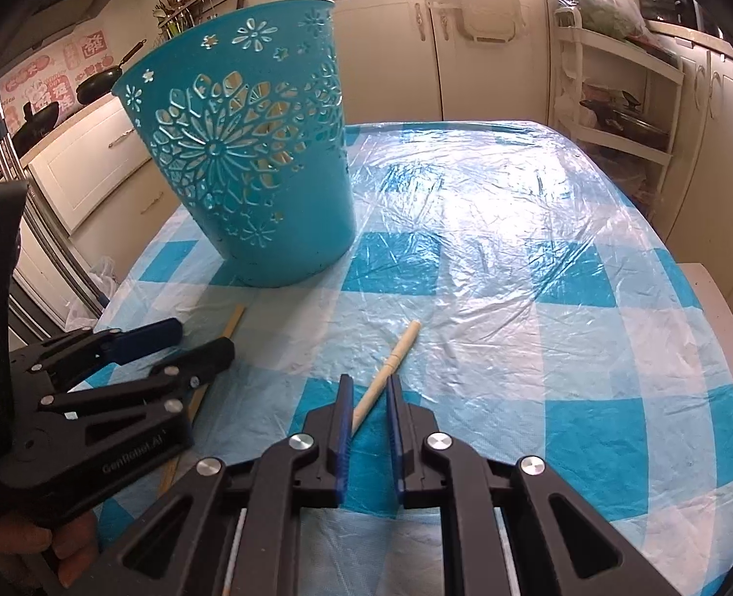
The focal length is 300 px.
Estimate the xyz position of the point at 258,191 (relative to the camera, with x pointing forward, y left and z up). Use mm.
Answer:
(134, 52, 53)

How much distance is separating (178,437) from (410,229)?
18.0 centimetres

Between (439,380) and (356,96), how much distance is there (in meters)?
1.06

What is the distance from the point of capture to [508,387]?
11.6cm

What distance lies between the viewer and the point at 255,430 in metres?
0.12

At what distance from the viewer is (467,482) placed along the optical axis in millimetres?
61

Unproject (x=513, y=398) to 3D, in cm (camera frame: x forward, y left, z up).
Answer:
(11.2, -6.3, -4.2)

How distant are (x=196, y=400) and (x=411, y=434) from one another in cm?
12.0

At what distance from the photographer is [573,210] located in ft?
0.61

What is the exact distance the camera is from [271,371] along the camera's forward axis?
0.14m

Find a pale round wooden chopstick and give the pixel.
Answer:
[388,370]

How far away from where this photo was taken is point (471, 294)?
0.506 feet

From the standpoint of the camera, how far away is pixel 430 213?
209 millimetres

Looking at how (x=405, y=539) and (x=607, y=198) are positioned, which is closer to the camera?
(x=405, y=539)

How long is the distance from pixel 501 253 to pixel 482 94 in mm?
903

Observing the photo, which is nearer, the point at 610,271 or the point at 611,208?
the point at 610,271

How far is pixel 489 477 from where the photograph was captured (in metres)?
0.07

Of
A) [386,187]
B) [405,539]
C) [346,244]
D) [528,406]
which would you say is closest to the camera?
[405,539]
